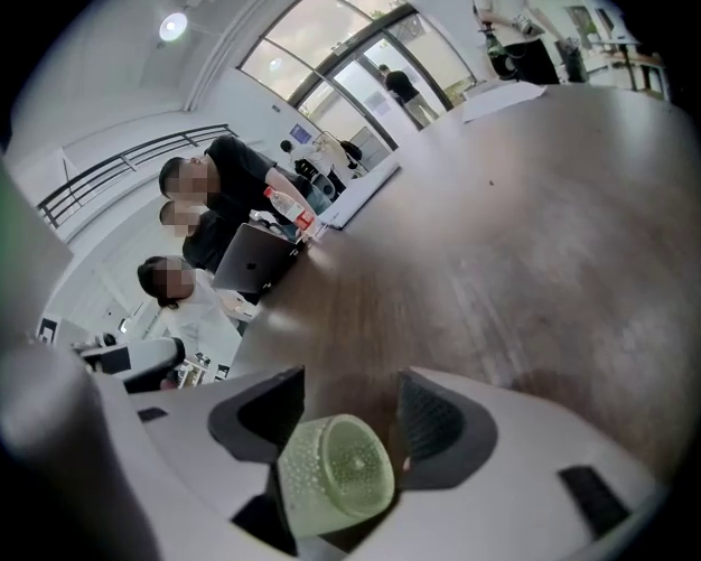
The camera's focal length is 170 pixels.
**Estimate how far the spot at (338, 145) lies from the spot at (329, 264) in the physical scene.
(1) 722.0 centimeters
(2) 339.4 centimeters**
2

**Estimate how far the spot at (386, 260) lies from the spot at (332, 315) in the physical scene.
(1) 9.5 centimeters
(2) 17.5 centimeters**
1

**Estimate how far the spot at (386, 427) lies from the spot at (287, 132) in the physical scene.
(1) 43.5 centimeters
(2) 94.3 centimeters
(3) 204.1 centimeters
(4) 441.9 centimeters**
4

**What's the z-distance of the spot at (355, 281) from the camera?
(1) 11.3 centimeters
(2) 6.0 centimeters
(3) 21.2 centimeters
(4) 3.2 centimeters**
3

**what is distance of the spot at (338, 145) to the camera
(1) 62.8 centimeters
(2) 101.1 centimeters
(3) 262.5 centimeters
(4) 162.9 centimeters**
3

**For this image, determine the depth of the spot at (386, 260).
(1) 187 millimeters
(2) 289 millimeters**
1

